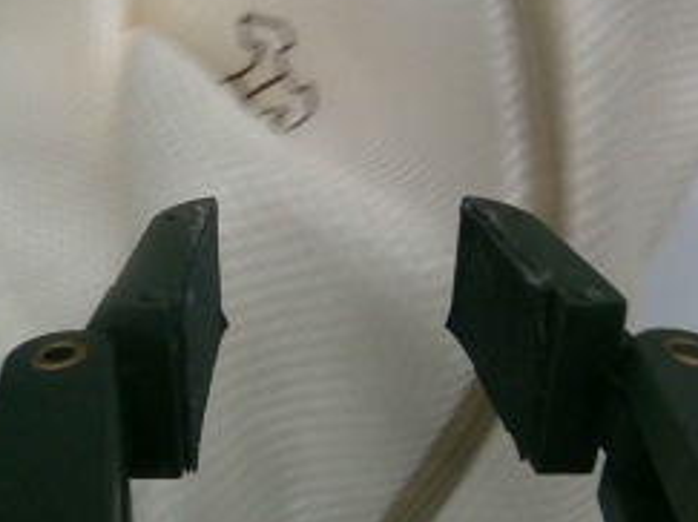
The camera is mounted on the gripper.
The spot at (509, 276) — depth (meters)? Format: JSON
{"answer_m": 0.087}

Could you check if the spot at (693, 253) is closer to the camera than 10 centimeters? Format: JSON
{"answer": false}

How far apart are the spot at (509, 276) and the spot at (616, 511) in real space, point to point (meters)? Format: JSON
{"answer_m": 0.030}

